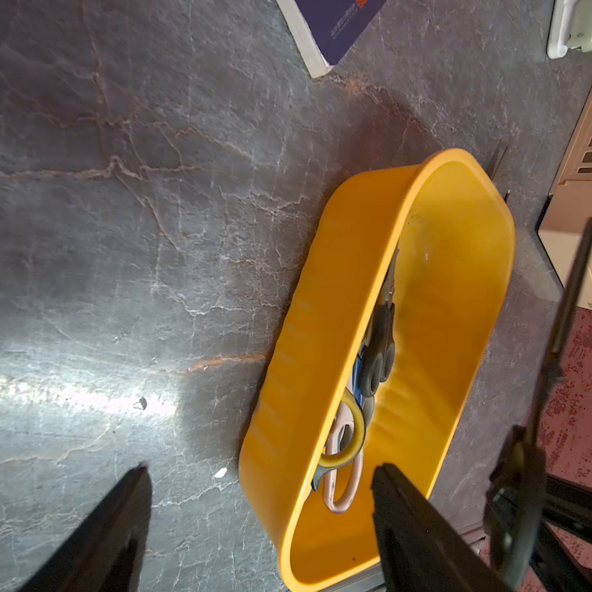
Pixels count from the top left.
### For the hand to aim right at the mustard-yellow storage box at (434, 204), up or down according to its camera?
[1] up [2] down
[1]

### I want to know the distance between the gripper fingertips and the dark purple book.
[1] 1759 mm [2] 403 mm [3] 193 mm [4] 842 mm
[3]

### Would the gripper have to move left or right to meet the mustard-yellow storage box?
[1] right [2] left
[1]

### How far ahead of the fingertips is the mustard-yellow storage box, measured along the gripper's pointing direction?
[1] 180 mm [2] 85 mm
[1]

